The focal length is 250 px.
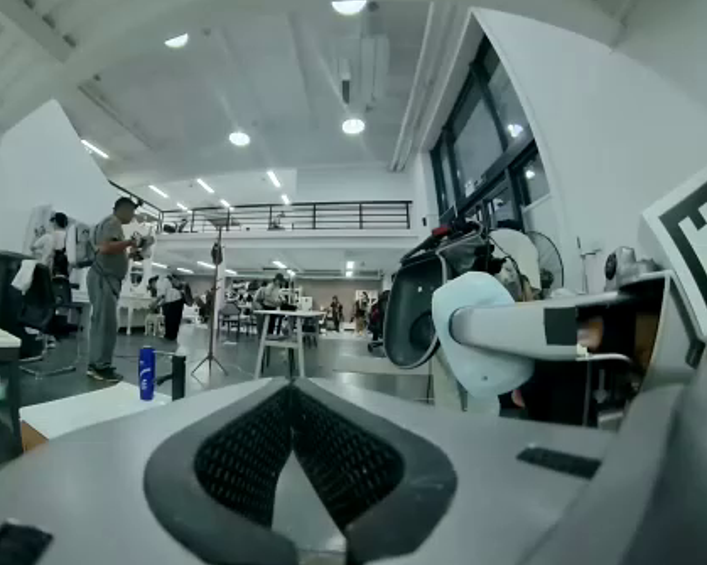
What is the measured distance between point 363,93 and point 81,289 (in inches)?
264.51

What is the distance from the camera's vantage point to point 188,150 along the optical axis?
596.4cm

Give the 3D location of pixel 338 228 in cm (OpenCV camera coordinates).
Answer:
(-38.8, -146.9, 687.0)

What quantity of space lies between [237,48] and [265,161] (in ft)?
11.851

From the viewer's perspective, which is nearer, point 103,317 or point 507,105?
point 103,317

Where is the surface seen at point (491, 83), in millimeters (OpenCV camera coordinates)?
(2378, -3026, 3281)

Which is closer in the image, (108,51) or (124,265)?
(124,265)

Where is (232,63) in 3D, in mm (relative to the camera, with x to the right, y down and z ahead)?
(-2278, -4538, 3708)

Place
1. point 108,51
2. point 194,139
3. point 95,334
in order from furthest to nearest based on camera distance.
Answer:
point 194,139
point 108,51
point 95,334

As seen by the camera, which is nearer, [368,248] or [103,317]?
[103,317]

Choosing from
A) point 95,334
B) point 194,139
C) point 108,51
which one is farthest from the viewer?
point 194,139

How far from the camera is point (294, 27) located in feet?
10.631

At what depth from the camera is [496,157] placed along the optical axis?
11.736 feet

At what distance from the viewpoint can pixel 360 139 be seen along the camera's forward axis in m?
6.290

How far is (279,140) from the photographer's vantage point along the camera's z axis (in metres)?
6.221

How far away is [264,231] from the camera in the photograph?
22.119 ft

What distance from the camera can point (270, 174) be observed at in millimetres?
7258

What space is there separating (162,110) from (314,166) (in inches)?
182.20

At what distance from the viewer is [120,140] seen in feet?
15.696

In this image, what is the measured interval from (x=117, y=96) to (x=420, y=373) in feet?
27.778

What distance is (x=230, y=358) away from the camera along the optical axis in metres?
3.362

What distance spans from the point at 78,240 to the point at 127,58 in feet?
15.584

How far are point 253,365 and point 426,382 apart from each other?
218.7 centimetres
